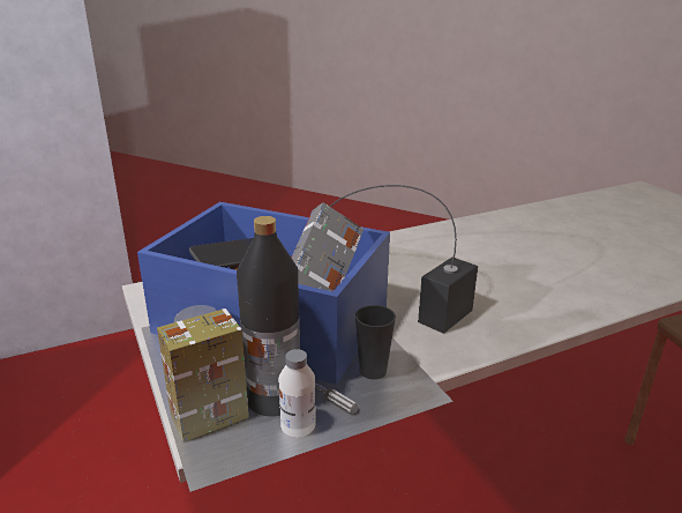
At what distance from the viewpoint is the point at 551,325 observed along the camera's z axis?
1138 millimetres

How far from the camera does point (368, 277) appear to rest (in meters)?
1.033

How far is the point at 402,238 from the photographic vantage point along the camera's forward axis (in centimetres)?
148.4

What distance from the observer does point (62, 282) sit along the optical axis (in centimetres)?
223.5

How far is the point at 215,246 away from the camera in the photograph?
44.35 inches

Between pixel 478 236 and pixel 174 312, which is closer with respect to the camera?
pixel 174 312

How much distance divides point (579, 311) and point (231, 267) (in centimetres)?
70.5

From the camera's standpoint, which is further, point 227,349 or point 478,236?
point 478,236

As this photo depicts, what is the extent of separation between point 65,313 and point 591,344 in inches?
82.93

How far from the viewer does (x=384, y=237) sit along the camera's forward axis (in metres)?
1.089

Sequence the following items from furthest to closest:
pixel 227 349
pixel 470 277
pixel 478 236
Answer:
1. pixel 478 236
2. pixel 470 277
3. pixel 227 349

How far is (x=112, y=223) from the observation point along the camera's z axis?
2225 mm

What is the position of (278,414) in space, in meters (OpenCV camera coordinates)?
(-0.096, 0.243, 0.905)

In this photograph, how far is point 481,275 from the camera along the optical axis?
1314 millimetres

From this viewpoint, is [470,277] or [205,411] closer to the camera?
[205,411]

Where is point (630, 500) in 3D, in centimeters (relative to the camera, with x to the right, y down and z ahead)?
(84.0, 70.8, 169.1)

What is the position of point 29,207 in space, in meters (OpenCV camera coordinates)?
(-1.103, -0.174, 2.072)

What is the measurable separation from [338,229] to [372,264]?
8.9 centimetres

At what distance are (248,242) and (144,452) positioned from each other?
102.5 cm

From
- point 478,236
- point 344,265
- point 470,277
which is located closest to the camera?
point 344,265

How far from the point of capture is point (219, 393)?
0.853m

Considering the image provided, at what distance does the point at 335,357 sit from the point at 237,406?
0.173 m

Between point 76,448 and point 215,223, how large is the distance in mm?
1091
